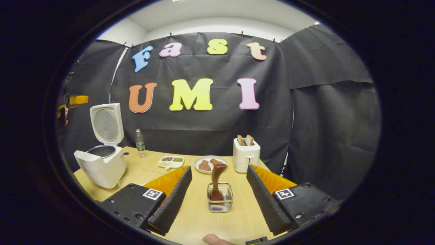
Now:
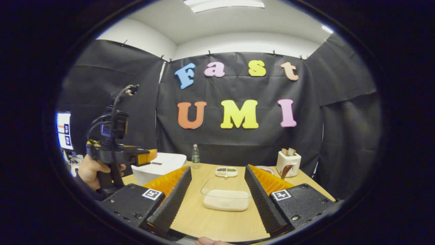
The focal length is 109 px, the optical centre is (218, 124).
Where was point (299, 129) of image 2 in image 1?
[263, 114]
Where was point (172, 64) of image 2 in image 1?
[133, 49]
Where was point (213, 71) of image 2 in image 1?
[169, 51]
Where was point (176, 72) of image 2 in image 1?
[133, 56]
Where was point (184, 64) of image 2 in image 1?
[143, 48]
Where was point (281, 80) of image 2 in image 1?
[245, 59]
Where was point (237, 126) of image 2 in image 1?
[187, 107]
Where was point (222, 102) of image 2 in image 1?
[173, 82]
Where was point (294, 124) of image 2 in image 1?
[256, 106]
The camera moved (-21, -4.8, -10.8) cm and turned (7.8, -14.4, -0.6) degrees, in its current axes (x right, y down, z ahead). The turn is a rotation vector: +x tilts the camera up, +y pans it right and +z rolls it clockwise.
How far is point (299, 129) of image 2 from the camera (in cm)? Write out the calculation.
Same point in image 1: (263, 114)
Lens distortion: too large to triangulate
Depth by eye ≈ 87.4 cm
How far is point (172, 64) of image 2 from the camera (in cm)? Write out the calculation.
Same point in image 1: (133, 49)
Lens distortion: too large to triangulate
Depth by eye ≈ 114.9 cm
